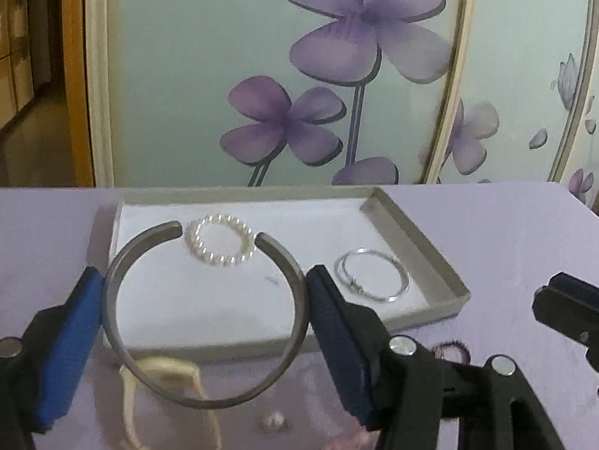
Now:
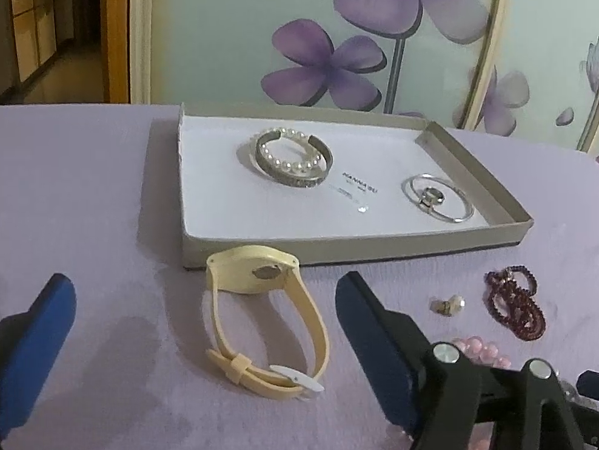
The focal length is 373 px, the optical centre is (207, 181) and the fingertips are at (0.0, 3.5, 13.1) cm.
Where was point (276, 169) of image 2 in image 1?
[206, 260]
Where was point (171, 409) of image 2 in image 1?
out of view
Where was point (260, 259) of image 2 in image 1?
[164, 369]
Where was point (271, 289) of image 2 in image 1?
[182, 389]
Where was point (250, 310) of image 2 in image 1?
[163, 404]
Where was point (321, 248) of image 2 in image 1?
[229, 350]
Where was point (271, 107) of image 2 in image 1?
[209, 190]
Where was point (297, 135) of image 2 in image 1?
[233, 221]
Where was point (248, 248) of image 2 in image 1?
[154, 359]
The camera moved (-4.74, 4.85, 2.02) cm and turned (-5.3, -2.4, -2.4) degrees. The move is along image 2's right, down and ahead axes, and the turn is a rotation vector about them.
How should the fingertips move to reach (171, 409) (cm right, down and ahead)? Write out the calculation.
In image 1: out of view, so can't triangulate
Depth by eye ≈ 14.5 cm
Right of the camera ≈ -1.6 cm
Down from the camera ≈ 10.3 cm
From the fingertips = (right, down, depth) - fingertips = (-1.6, 10.3, 14.5) - (0.0, 3.5, 13.1) = (-1.6, 6.8, 1.4) cm
Between the fingers? no
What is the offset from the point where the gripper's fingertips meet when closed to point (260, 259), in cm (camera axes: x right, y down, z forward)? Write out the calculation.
In image 1: (164, 369)
Lens distortion: too large to triangulate
Depth by eye ≈ 17.8 cm
Right of the camera = (x - centre x) · depth / focal length = (260 - 207) · 17.8 / 373 = 2.5 cm
Down from the camera = (y - centre y) · depth / focal length = (259 - 181) · 17.8 / 373 = 3.7 cm
From the fingertips = (right, down, depth) - fingertips = (2.5, 3.7, 17.8) - (0.0, 3.5, 13.1) = (2.5, 0.2, 4.7) cm
Between the fingers? no
